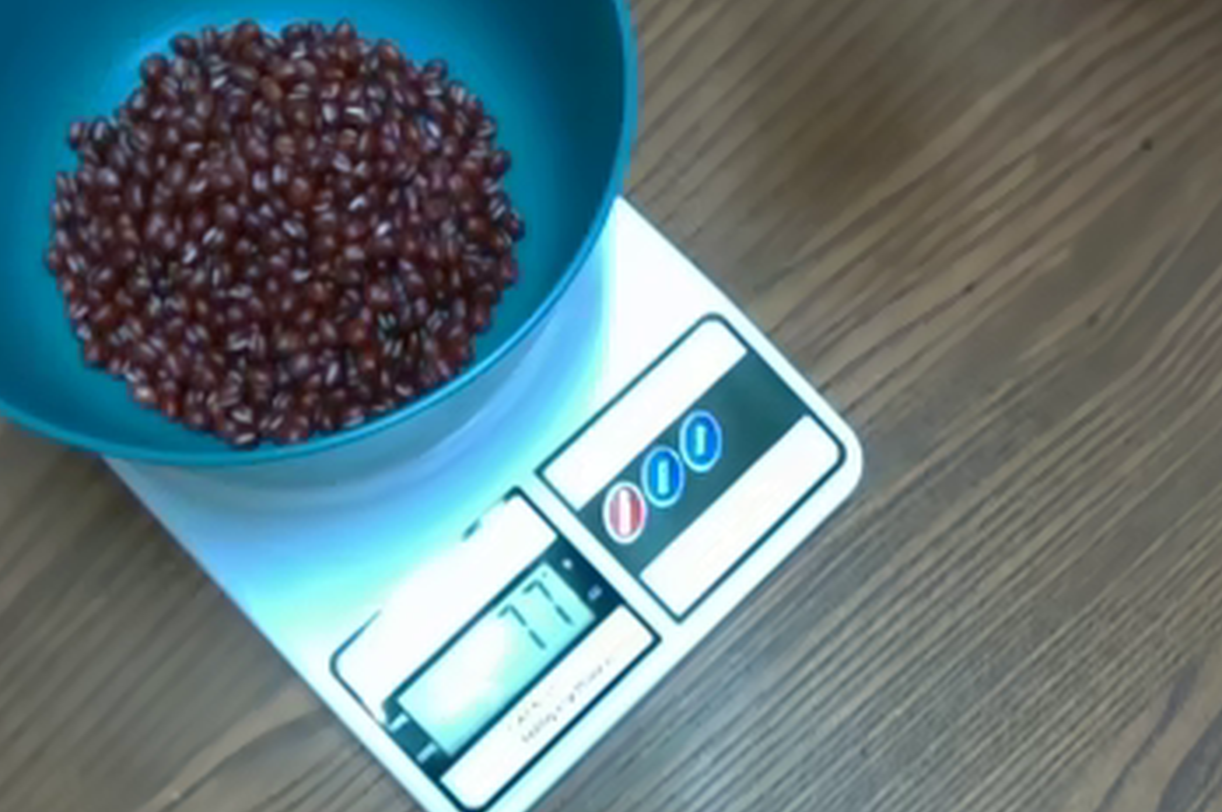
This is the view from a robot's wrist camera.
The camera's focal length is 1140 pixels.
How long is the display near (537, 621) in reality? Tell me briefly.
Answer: It measures roughly 5.2 centimeters.
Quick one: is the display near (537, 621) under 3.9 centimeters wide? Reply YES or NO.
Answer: YES
